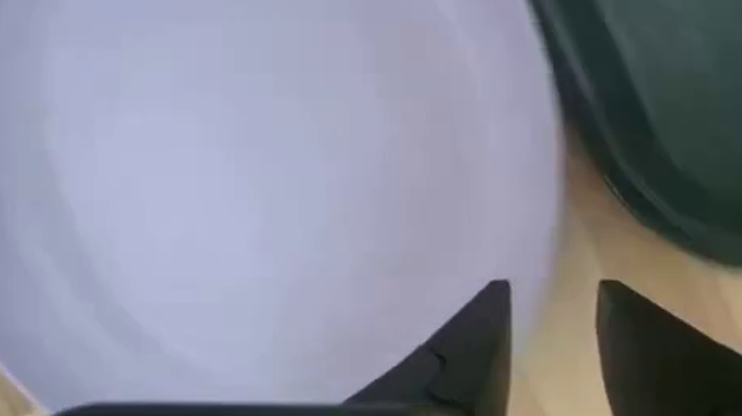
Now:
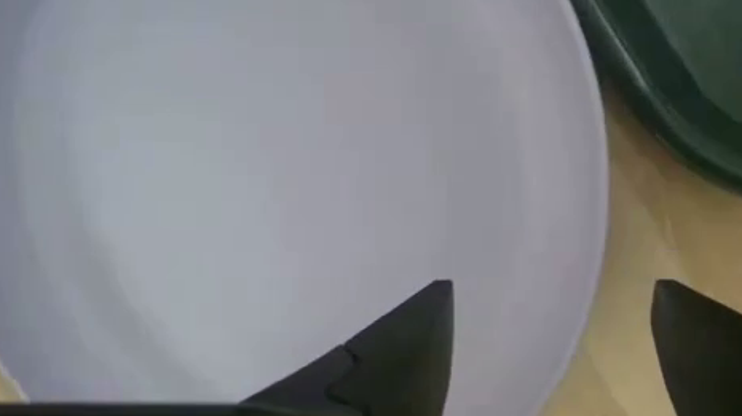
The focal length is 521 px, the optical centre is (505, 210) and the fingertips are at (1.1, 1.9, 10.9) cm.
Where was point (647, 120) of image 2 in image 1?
[600, 162]
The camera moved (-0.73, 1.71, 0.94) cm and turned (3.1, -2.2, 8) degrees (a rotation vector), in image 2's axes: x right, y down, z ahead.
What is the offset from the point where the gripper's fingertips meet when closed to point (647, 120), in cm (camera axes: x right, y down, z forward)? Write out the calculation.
Match in image 1: (600, 162)
Lens distortion: small
Corrected for the turn = (600, 162) rotated by (-3.1, 2.2, -8) degrees = (615, 176)
Parallax in y = 176 − 120 = 56 px
Pixels from centre = 176 − 210 = -34 px
Depth = (focal length × move down − pixels from centre × move ahead) ÷ parallax = (521 × 1.71 − (-34) × 0.94) ÷ 56 = (890.91 − (-31.96)) ÷ 56 = 922.87 ÷ 56 = 16.5 cm
Right of the camera = (x − centre x) × depth ÷ focal length = (647 − 505) × 16.5 ÷ 521 = 4.5 cm
Down from the camera = (y − centre y) × depth ÷ focal length = (120 − 210) × 16.5 ÷ 521 = -2.9 cm
From the fingertips = (right, down, depth) − fingertips = (4.5, -2.9, 16.5) − (1.1, 1.9, 10.9) = (3.4, -4.8, 5.6) cm
Between the fingers? no
